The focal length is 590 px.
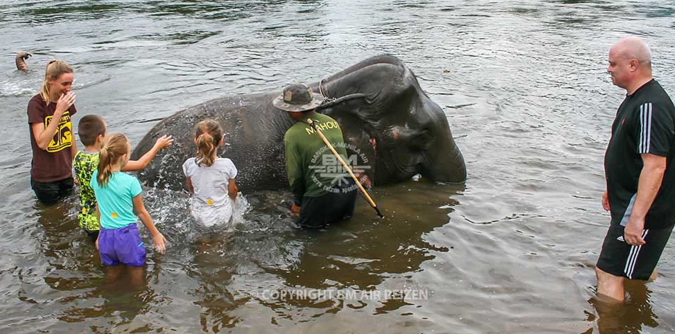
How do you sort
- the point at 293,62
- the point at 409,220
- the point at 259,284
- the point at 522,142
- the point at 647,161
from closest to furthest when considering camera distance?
the point at 647,161
the point at 259,284
the point at 409,220
the point at 522,142
the point at 293,62

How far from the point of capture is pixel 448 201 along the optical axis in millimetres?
6591

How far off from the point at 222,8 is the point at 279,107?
68.1ft

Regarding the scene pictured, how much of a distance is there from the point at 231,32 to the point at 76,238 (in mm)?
13977

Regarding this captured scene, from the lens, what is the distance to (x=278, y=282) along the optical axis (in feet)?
16.4

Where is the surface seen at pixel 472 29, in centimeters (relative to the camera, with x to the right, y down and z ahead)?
(434, -442, 1888)

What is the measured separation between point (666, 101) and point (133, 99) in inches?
370

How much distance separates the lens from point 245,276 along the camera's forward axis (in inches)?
201

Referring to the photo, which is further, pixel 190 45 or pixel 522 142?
pixel 190 45

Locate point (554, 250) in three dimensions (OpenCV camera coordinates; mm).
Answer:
(2045, 789, 5542)

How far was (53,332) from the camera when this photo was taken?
169 inches

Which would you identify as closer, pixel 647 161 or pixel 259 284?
pixel 647 161

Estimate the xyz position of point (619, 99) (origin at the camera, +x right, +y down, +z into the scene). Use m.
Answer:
(5.13, -1.23, 10.68)

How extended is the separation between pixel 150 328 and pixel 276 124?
2.76 meters

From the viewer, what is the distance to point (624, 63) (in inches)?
165

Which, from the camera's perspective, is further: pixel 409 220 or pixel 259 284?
pixel 409 220

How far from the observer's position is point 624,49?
418 centimetres

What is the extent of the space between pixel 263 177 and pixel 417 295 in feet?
7.89

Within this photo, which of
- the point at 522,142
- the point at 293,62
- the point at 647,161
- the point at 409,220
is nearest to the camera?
the point at 647,161

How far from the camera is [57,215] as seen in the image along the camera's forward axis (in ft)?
20.4

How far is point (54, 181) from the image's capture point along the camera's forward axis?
6.29 metres

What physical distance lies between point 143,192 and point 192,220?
1.04 m

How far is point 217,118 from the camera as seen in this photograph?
21.5ft
